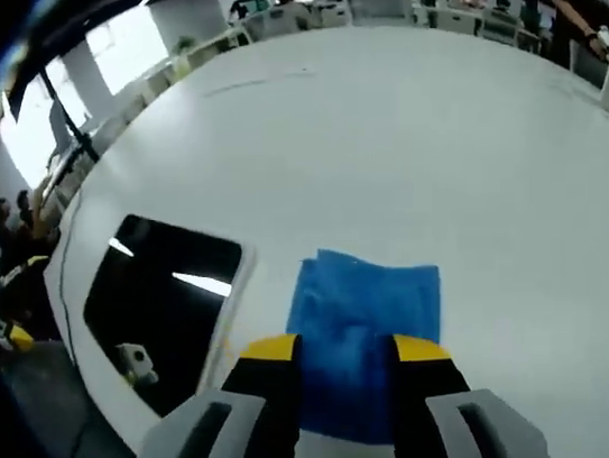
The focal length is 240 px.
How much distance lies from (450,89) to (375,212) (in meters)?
0.26

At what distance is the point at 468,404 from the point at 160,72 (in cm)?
485.4

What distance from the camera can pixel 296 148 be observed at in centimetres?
23.0

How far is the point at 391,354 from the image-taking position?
0.281 feet

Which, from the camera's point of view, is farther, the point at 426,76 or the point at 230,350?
the point at 426,76

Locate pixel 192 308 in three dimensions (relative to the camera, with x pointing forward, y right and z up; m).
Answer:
(0.156, -0.085, -0.058)

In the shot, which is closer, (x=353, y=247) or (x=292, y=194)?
(x=353, y=247)

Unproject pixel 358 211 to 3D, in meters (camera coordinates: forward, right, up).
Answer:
(0.170, 0.039, 0.013)

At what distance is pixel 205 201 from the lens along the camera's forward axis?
22.3 cm

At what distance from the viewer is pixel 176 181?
10.40 inches

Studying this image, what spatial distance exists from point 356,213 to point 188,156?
250 mm

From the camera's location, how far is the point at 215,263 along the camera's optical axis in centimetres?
17.2

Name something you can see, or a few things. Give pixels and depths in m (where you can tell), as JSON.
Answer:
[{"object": "white table", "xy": [411, 136], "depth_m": 0.203}, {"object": "blue cleaning cloth", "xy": [366, 310], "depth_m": 0.116}, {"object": "mirror", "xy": [159, 293]}]

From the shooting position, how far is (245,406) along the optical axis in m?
0.05

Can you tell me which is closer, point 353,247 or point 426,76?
point 353,247

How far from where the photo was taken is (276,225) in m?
0.18

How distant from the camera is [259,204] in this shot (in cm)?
19.9

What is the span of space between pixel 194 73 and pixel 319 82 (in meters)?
0.76
